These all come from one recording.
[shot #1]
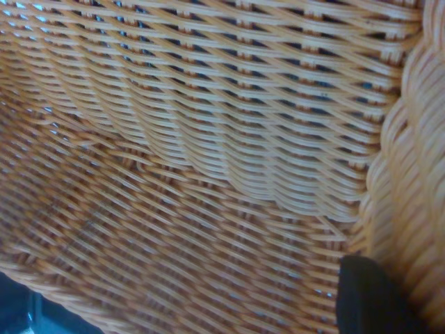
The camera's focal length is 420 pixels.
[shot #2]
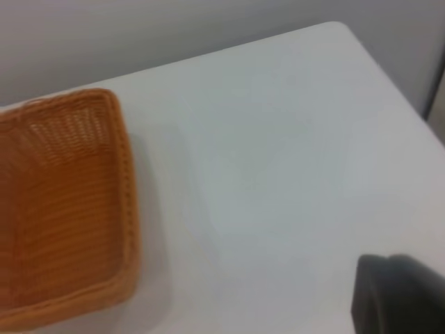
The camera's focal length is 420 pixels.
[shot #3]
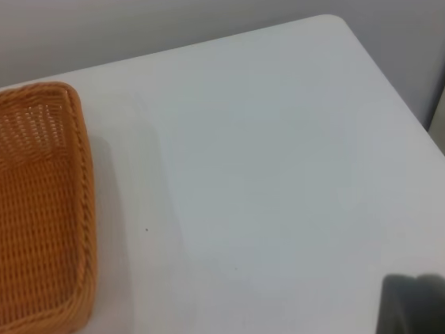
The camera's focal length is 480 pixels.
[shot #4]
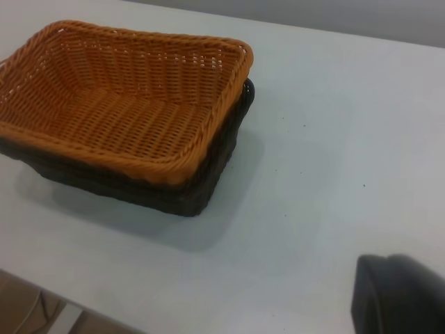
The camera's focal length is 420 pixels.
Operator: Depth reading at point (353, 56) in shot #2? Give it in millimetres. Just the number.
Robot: 593
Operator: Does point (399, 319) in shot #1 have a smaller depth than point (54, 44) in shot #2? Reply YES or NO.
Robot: YES.
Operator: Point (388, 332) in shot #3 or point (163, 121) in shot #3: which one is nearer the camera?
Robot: point (388, 332) in shot #3
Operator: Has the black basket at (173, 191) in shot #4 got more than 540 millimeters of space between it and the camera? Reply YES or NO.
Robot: NO.
